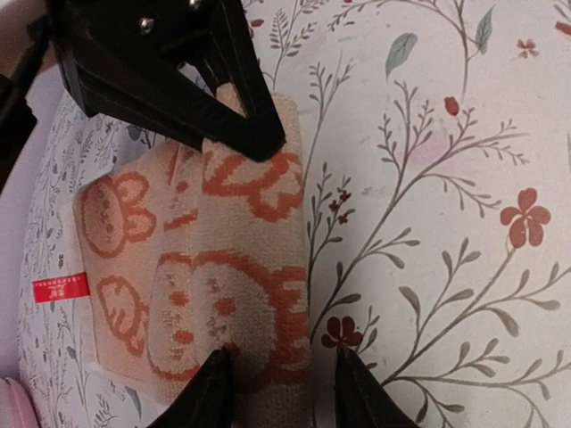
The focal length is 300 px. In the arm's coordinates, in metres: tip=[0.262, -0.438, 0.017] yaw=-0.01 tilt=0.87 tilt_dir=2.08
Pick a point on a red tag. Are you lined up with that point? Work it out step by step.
Red tag: pixel (66, 287)
Going straight down, the gripper lands at: (283, 363)
Gap right in the picture ~ -0.146 m
Gap up in the picture ~ 0.021 m
Picture right, in the arm's axes = (cos(yaw), sin(yaw)) = (cos(-0.01), sin(-0.01)) = (1.000, -0.010)
Picture up, in the arm's axes = (-sin(yaw), cos(yaw)) = (0.010, 1.000)
Move = gap right * picture right + gap up * picture up = -0.146 * (1.000, -0.010) + 0.021 * (0.010, 1.000) = (-0.146, 0.022) m
New position = tip + move = (0.262, -0.438) + (-0.146, 0.022) = (0.116, -0.416) m
Length of the move = sqrt((-0.146)**2 + 0.022**2) = 0.148 m
Lined up (within 0.02 m)? 0.148 >= 0.02, so no
